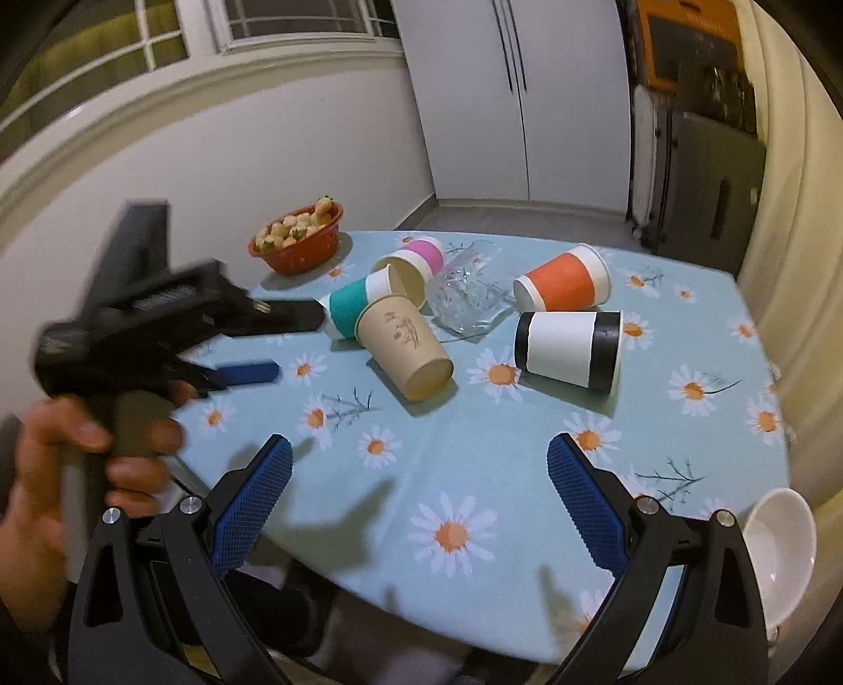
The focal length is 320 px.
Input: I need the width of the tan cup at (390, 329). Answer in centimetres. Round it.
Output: 6 centimetres wide.
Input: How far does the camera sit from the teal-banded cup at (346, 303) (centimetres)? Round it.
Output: Looks like 34 centimetres.
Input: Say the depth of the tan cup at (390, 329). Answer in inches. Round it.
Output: It's roughly 11 inches from the lens.
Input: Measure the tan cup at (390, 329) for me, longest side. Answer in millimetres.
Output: About 101 millimetres.
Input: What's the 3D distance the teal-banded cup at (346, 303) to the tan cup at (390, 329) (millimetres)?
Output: approx 81 millimetres
